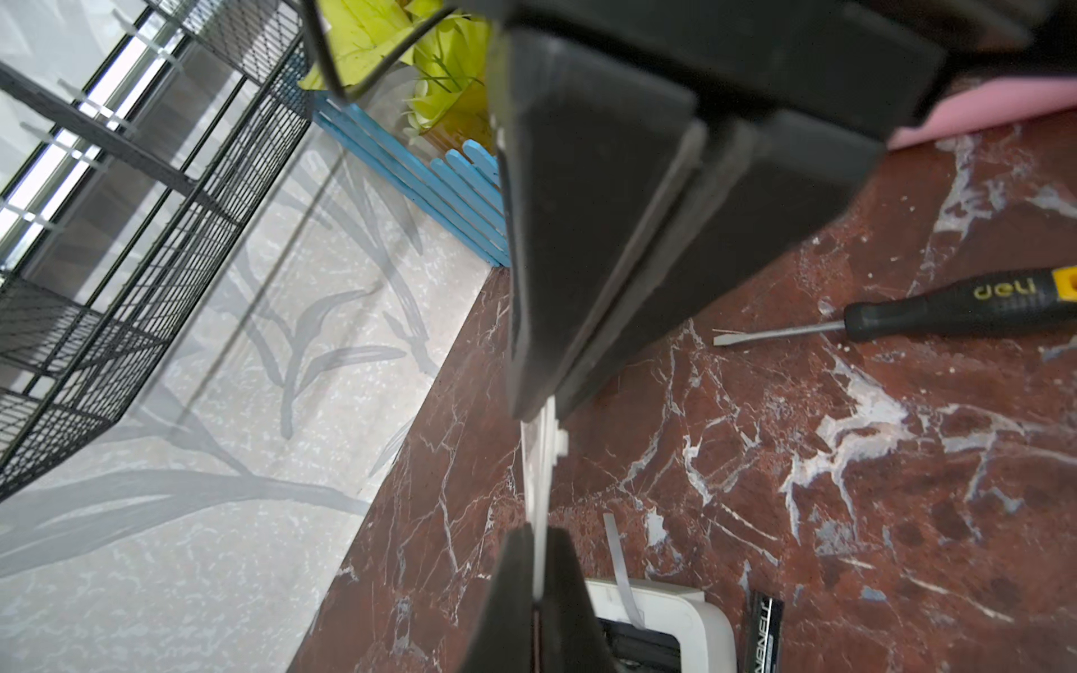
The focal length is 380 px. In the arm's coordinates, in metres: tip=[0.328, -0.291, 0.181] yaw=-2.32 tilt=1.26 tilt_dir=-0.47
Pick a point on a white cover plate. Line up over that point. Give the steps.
White cover plate: pixel (541, 483)
Going straight down, the gripper lands at: (748, 604)
Error right in the picture ≈ 0.013 m (as if seen from straight overhead; perspective puts the point's pixel left of the landing spot)
Error up in the picture ≈ 0.008 m
Picture right, in the arm's axes = (cos(yaw), sin(yaw)) = (cos(-2.32), sin(-2.32)) = (-0.681, -0.732)
Picture up, in the arm's axes = (-sin(yaw), cos(yaw)) = (0.732, -0.681)
Move = error right · picture right + error up · picture up = 0.013 · (-0.681, -0.732) + 0.008 · (0.732, -0.681) = (-0.003, -0.015) m
Target = tip + move = (0.328, -0.291) + (-0.003, -0.015) = (0.325, -0.306) m
Distance to move = √((-0.003)² + (-0.015)²) = 0.015 m
Lined up before the move (within 0.02 m)? 0.015 < 0.02, so yes
